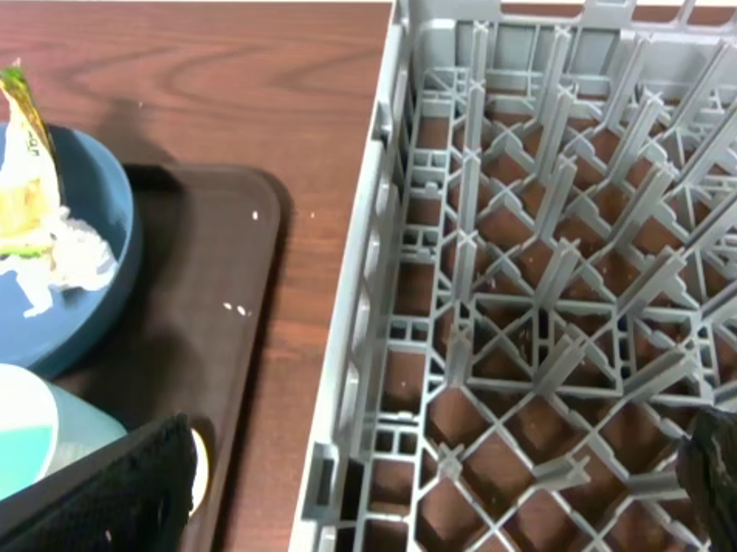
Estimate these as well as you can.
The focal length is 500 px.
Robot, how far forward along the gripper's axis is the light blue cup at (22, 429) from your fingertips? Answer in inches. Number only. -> 5.3
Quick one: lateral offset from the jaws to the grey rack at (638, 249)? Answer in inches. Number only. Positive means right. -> 5.6
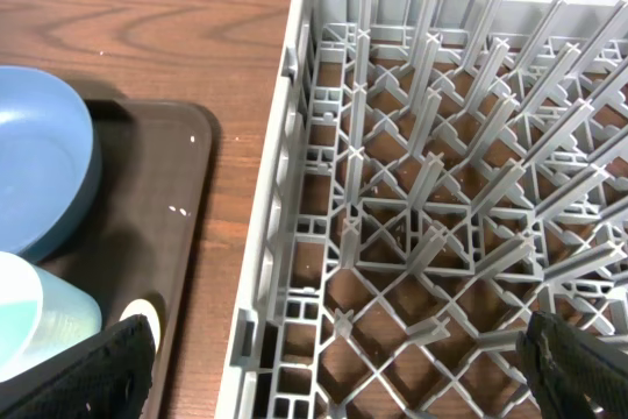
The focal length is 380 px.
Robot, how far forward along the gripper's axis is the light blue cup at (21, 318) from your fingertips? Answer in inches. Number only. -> 5.4
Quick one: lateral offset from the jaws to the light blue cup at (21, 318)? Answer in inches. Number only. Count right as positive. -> -8.8
